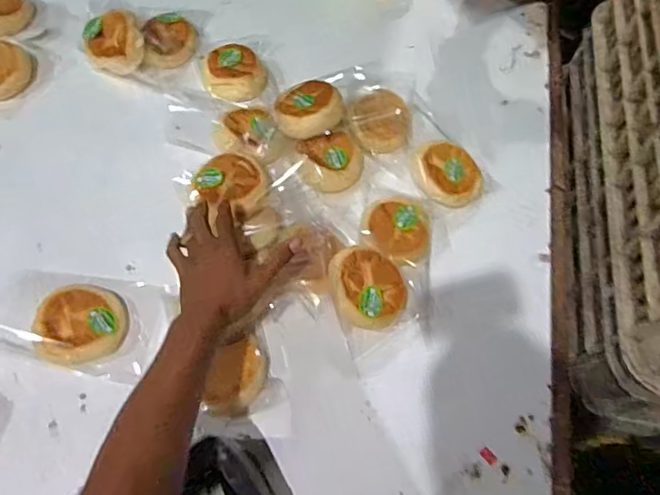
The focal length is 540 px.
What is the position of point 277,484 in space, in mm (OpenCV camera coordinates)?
(-58, 264, 605)

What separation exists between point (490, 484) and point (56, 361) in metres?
0.522

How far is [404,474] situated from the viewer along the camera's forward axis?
2.025 ft

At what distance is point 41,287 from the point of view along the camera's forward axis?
0.678 m

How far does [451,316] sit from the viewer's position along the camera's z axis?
2.315ft

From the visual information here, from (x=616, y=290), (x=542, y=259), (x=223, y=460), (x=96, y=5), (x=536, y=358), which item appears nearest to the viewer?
(x=223, y=460)

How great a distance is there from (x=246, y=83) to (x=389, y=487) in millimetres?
580

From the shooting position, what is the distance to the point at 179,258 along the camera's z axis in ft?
2.031

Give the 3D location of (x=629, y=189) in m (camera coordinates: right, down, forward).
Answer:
(0.348, -0.067, 0.632)

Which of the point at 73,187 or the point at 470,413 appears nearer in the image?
the point at 470,413

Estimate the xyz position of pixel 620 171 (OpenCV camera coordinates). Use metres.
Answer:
(0.352, -0.093, 0.659)

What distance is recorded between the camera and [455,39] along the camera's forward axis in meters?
0.918

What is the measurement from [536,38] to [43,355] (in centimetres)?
89.4

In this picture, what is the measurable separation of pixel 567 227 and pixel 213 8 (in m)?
0.683

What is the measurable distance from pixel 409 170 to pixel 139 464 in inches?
20.84

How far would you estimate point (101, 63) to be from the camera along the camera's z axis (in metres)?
0.816

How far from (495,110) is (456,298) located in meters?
0.326

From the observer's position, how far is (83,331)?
64.0 centimetres

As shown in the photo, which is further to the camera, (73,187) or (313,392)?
(73,187)

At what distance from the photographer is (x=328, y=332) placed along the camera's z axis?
678mm

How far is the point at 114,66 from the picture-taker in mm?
814

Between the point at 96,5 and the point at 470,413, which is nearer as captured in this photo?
the point at 470,413

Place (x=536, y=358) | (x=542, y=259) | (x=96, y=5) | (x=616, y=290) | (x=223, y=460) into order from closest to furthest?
(x=223, y=460) → (x=616, y=290) → (x=536, y=358) → (x=542, y=259) → (x=96, y=5)
